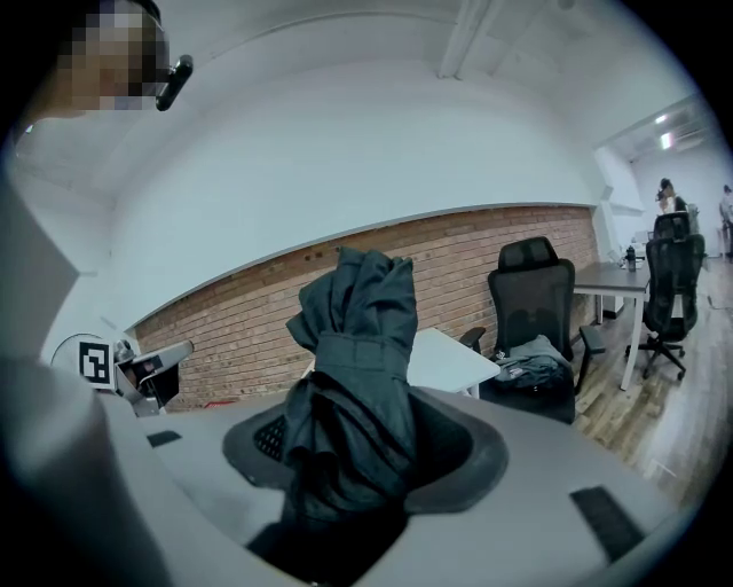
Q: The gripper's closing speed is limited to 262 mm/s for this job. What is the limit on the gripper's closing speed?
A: 262 mm/s
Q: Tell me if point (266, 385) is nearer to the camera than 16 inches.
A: Nope
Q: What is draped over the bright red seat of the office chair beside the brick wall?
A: The office chair is black, not red, and a bundle of greyish fabric is lying on its seat.
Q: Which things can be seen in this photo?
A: A folded dark fabric item, black office chairs, tables, a brick wall, a black-and-white square marker and some people are in view.
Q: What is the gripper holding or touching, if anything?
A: A dark, folded fabric item, likely an umbrella
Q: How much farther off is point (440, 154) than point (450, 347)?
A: ~5.8 inches
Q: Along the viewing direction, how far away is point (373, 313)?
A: ~4.2 inches
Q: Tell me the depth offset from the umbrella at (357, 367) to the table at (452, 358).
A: ~20.6 inches
